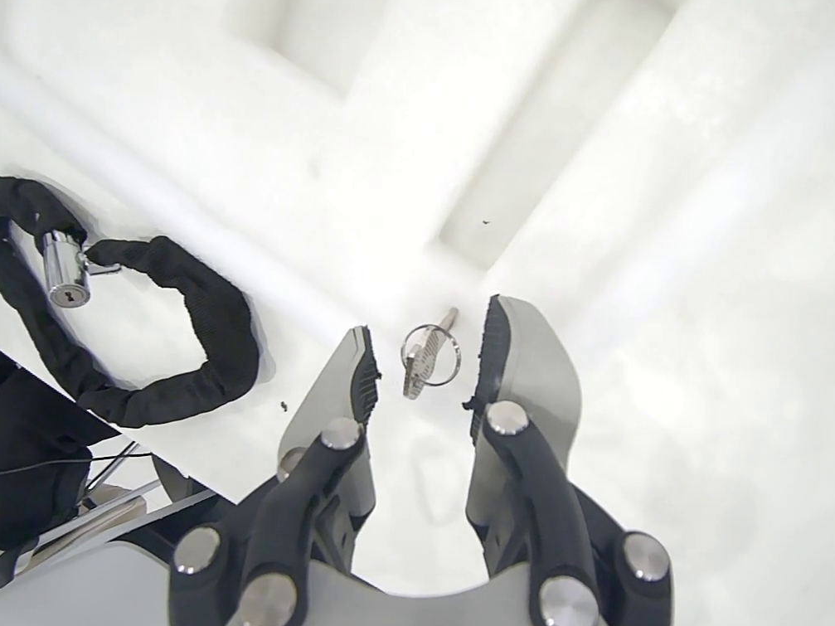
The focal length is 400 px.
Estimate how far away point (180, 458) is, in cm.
31.3
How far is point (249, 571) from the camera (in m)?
0.06
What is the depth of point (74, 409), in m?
0.64
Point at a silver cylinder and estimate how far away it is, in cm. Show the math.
Pixel: (63, 261)
Endpoints: (45, 272), (84, 265)
Size in the image = √((84 − 45)² + (272 − 265)²) = 40 px
Physical size ≈ 1.9 cm
Distance from the camera = focal length × physical size ÷ size in the image = 400 × 1.9 ÷ 40 = 19.0 cm
